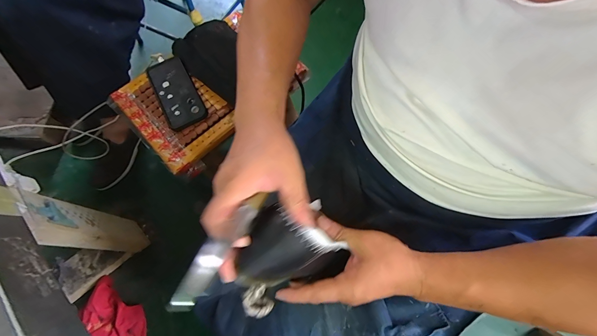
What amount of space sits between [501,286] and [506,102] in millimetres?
182

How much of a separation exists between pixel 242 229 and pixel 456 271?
22.9 centimetres

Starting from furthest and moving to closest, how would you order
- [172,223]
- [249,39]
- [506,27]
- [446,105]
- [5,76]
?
1. [5,76]
2. [172,223]
3. [249,39]
4. [446,105]
5. [506,27]

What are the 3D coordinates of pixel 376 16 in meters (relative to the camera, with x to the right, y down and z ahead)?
(0.071, -0.137, 0.251)

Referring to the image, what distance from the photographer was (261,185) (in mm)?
250

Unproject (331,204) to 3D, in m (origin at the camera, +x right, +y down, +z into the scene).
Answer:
(0.049, 0.055, 0.416)

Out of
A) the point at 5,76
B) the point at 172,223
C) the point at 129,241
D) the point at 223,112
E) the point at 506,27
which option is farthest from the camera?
the point at 5,76

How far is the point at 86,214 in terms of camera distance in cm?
68.9

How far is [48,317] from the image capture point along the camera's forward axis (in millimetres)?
245

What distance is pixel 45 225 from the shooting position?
1.735 ft

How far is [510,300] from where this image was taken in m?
0.26

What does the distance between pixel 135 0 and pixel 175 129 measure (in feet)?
1.52

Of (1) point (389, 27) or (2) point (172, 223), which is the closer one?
(1) point (389, 27)

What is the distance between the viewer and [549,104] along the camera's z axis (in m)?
0.18

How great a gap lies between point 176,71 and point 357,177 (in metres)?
0.46

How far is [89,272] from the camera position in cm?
82.4

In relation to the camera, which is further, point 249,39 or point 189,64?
point 189,64

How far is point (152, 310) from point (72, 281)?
242 mm

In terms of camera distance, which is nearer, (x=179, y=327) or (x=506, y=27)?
(x=506, y=27)

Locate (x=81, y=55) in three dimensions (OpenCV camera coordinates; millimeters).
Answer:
(-571, -295, 728)

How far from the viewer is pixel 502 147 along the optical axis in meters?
0.22

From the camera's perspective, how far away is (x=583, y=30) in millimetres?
154

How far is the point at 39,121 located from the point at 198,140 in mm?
901
